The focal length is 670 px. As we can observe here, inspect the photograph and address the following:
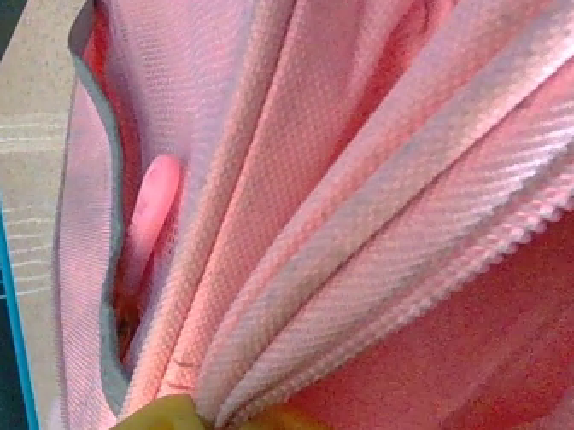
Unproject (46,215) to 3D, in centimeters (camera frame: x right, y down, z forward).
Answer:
(-22.1, 0.1, 59.8)

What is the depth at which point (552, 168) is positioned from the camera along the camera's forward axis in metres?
0.07

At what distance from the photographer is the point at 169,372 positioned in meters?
0.09

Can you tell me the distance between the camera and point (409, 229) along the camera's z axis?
0.232 ft

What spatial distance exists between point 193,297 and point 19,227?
0.65 meters

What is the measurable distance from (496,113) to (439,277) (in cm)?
1.8

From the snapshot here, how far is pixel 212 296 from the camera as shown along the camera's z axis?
9.0 cm

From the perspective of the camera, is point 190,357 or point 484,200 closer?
point 484,200

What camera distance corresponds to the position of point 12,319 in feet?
2.60

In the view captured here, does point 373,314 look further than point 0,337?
No

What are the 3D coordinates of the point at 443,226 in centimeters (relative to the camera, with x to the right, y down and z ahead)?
(1.6, 0.1, 6.9)

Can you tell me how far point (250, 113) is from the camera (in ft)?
0.30

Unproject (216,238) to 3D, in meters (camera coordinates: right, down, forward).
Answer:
(-0.010, 0.003, 0.092)

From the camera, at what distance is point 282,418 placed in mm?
85

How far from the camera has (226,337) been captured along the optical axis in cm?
8.1

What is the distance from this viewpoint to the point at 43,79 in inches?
22.28

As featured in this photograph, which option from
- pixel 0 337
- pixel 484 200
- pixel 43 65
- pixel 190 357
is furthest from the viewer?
pixel 0 337

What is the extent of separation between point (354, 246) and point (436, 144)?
14mm

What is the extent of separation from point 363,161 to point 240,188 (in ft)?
0.07

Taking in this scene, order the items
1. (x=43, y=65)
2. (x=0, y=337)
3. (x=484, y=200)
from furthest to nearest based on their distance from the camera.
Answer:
(x=0, y=337)
(x=43, y=65)
(x=484, y=200)

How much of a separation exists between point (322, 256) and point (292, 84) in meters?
0.03
